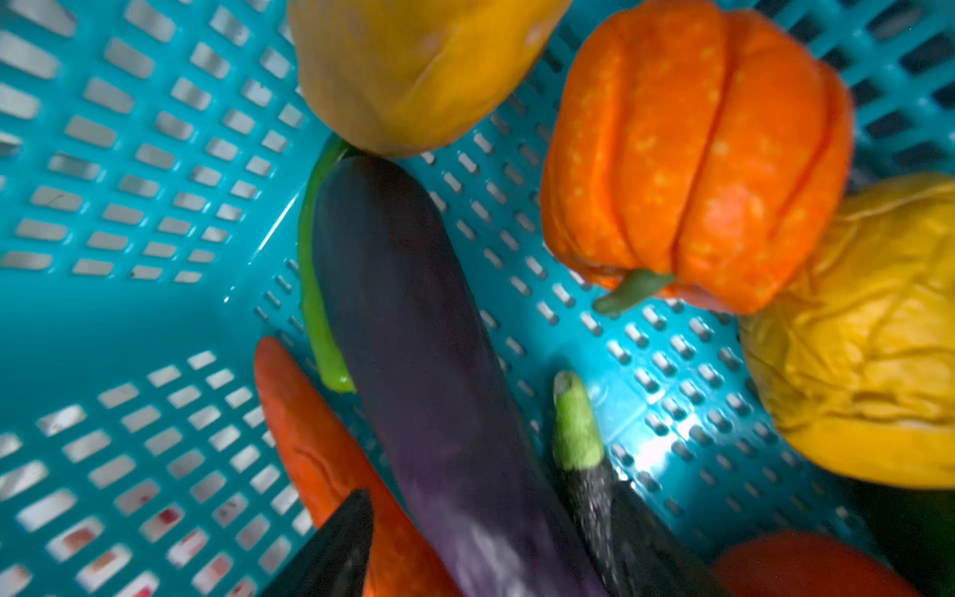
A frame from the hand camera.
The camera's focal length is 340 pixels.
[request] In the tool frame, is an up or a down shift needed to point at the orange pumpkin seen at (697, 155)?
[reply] Up
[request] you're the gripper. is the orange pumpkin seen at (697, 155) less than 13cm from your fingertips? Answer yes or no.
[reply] Yes
